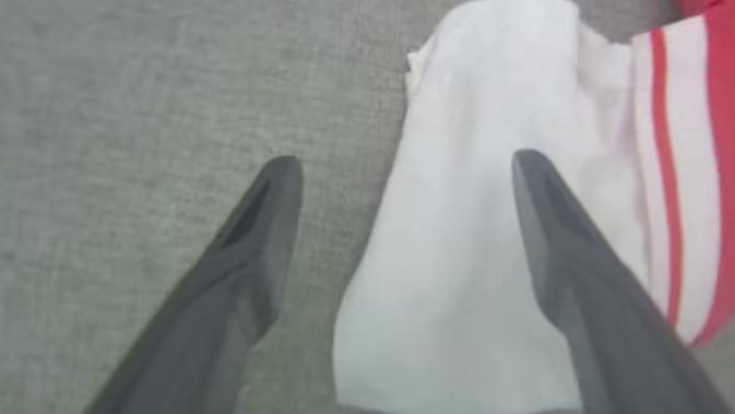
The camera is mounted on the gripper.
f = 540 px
Does the surface at 79,125 sit beyond the 40 cm mark from the camera? True or false?
Answer:
false
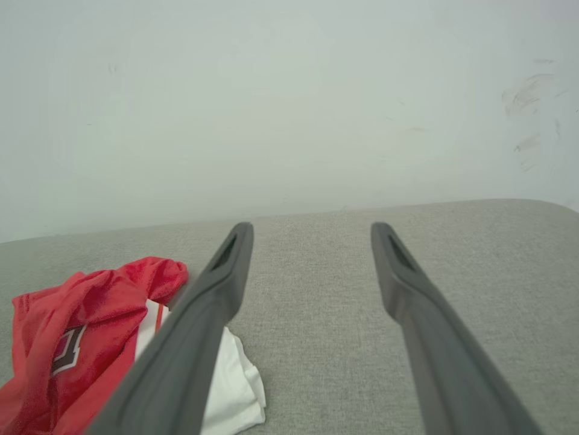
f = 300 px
Does the surface at 127,237 sit beyond the 20 cm mark from the camera? True or false?
Answer:
true
